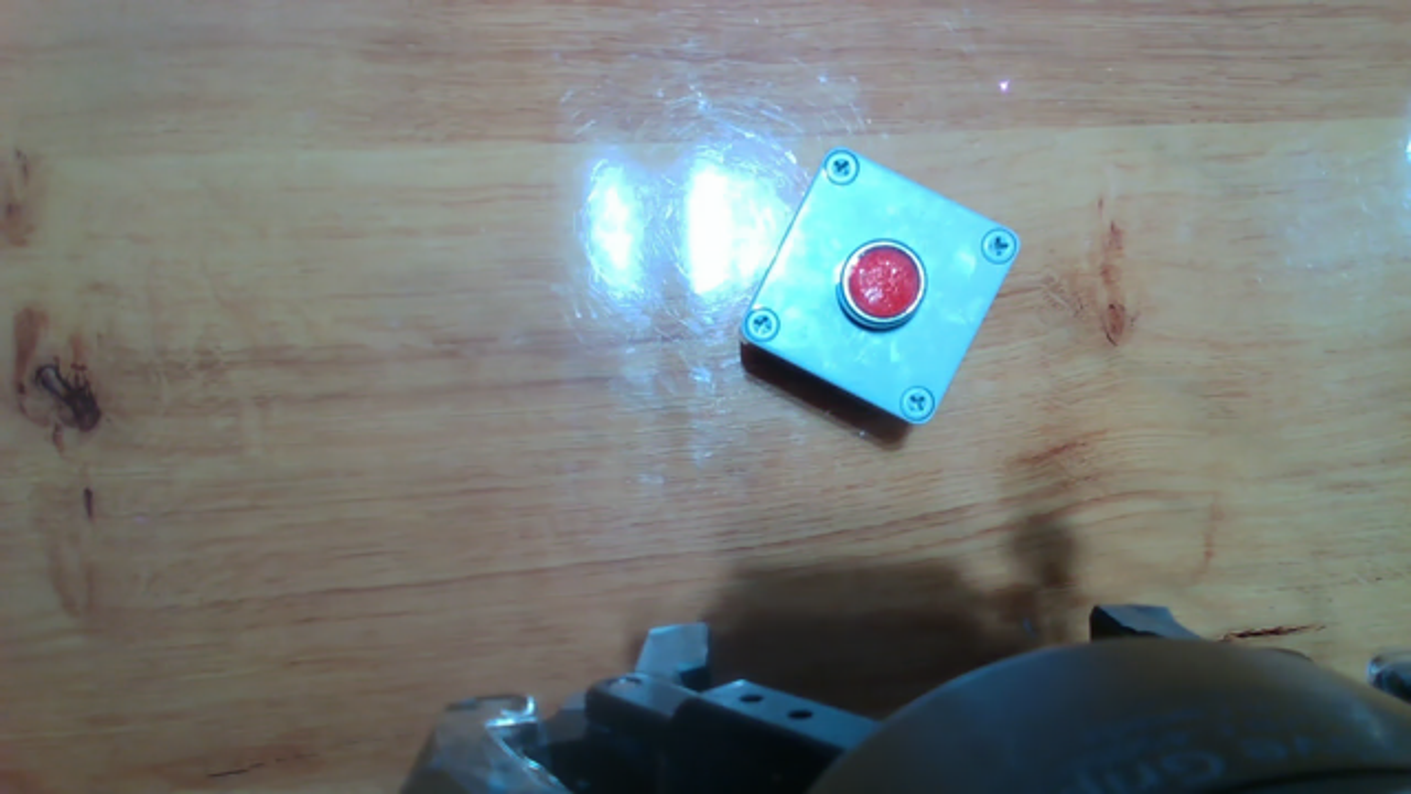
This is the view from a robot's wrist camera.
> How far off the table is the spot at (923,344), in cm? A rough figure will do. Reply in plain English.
Its height is 8 cm.
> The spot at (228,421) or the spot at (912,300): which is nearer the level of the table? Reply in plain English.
It's the spot at (228,421).
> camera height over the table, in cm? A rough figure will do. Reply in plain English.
It's 43 cm up.
